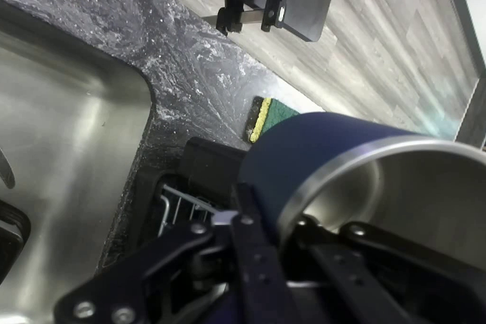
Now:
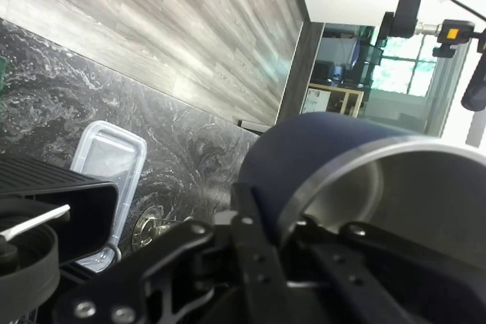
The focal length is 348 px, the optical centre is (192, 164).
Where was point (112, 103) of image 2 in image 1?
hidden
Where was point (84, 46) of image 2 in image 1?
hidden
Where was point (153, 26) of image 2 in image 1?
[317, 85]
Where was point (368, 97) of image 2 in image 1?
out of view
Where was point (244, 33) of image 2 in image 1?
[407, 90]
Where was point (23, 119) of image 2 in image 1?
hidden
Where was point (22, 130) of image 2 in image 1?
hidden
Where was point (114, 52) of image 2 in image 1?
hidden
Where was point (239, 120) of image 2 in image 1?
hidden
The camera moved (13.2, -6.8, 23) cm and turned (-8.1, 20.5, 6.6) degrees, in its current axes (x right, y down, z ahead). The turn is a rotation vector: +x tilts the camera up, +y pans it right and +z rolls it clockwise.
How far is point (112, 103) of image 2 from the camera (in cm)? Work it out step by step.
Same point in image 1: hidden, so can't triangulate
Estimated depth ≈ 50.9 cm
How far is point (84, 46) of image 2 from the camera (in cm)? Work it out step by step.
Same point in image 1: hidden, so can't triangulate
Estimated depth ≈ 163.3 cm
